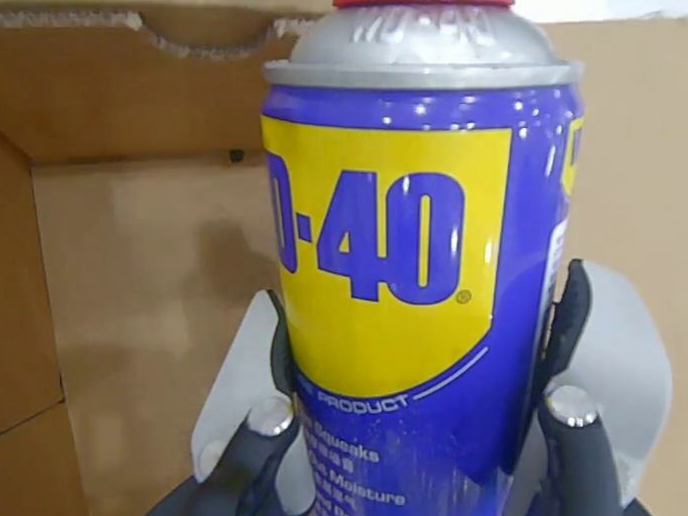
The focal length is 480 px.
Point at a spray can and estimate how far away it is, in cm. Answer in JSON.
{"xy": [421, 122], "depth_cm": 7.1}
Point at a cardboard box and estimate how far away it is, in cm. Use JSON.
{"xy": [31, 243], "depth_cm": 26.4}
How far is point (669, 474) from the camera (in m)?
0.230
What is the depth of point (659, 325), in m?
0.229
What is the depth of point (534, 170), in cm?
7.9
